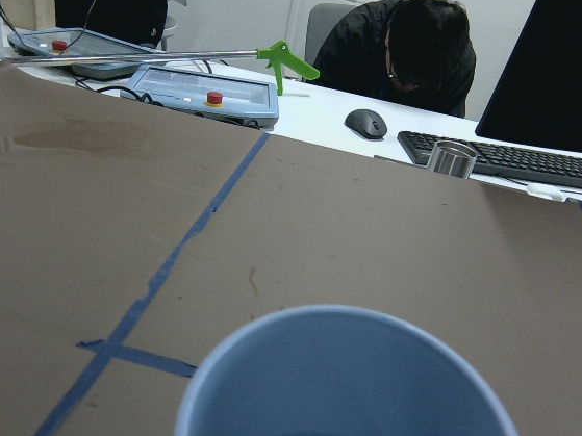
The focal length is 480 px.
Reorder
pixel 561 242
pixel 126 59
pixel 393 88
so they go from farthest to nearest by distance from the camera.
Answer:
pixel 393 88, pixel 126 59, pixel 561 242

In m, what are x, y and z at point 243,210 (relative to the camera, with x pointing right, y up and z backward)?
(-0.044, 0.007, -0.441)

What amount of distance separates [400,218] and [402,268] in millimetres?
90

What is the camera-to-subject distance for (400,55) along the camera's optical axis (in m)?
1.241

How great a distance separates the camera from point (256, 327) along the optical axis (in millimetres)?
196

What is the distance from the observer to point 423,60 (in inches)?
47.90

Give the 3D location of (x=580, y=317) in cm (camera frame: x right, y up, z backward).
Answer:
(23.4, -8.1, -39.2)

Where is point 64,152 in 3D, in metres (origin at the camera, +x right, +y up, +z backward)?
(-0.226, 0.065, -0.476)

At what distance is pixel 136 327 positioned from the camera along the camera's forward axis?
0.297 m

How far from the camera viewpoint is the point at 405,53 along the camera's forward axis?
1228 millimetres

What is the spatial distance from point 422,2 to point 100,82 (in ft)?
2.612

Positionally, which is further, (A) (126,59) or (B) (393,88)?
(B) (393,88)

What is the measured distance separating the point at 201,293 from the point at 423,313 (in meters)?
0.164

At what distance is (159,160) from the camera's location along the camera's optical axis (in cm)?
49.9

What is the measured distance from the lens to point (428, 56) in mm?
1208

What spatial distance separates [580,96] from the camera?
0.639 m

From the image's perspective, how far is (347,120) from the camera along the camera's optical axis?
1.032 metres

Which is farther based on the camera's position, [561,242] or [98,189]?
[561,242]

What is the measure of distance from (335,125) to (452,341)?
0.743 metres

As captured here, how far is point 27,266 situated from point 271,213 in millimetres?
205

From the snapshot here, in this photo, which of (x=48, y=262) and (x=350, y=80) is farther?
(x=350, y=80)

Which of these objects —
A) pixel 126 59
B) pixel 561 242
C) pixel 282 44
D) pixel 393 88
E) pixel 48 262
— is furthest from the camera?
pixel 393 88

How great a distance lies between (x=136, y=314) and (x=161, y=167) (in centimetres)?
21.8
